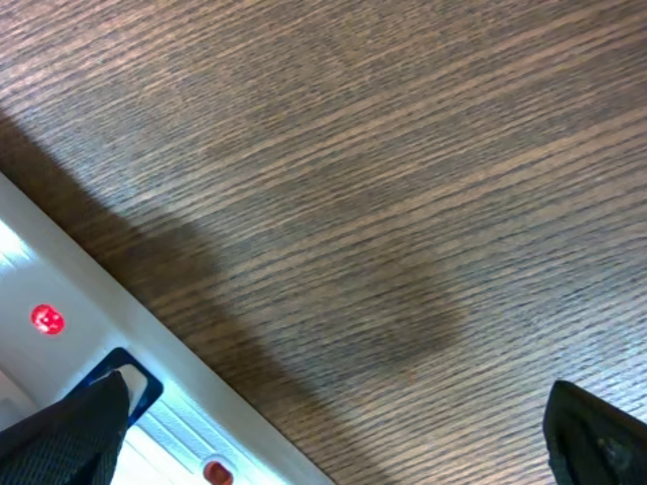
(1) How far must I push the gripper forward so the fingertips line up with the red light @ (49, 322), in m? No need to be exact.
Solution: 0.01
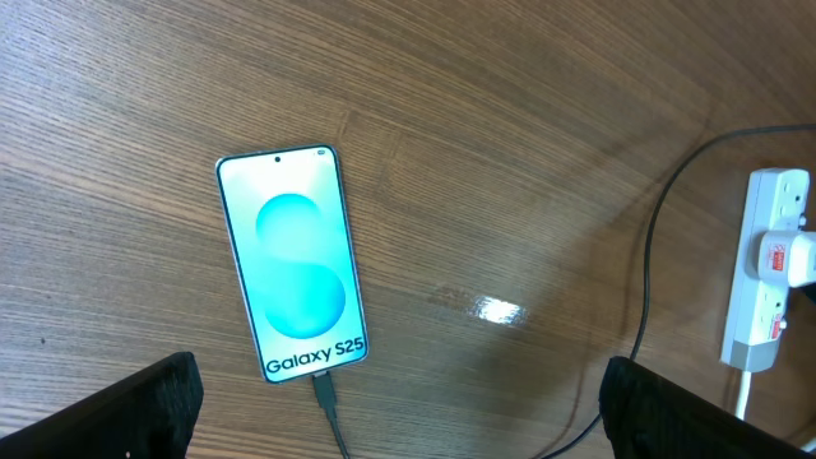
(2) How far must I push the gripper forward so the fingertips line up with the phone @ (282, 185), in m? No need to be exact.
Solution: 0.16
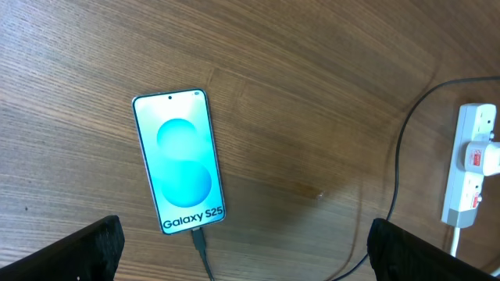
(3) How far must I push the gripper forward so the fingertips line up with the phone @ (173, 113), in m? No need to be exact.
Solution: 0.16
